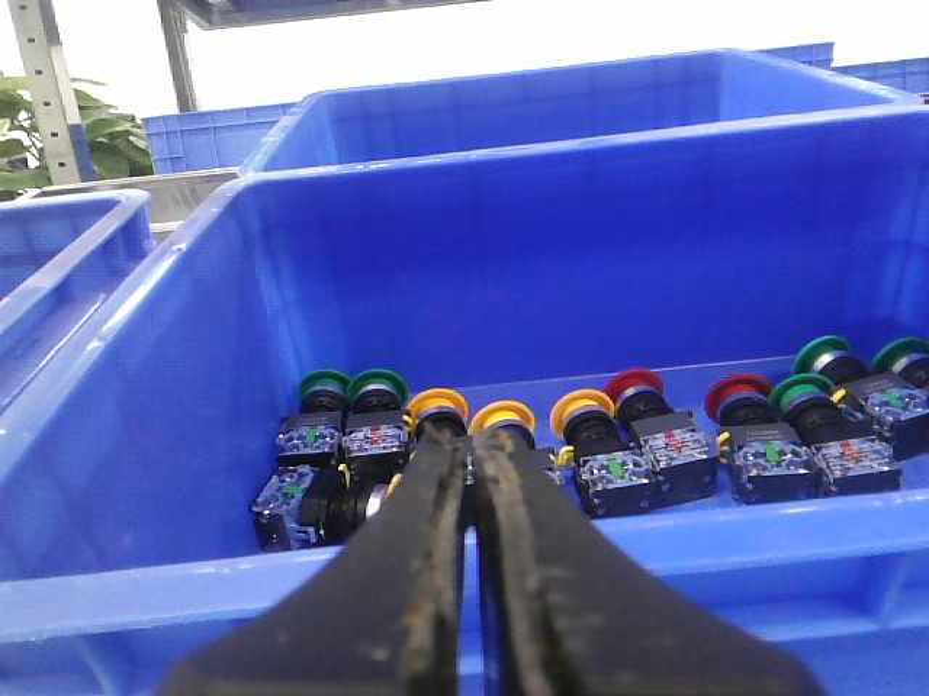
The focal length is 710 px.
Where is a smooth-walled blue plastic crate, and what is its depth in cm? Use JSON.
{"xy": [688, 90], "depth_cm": 69.2}
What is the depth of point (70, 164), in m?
1.19
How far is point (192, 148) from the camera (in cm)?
131.0
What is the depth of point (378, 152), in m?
0.70
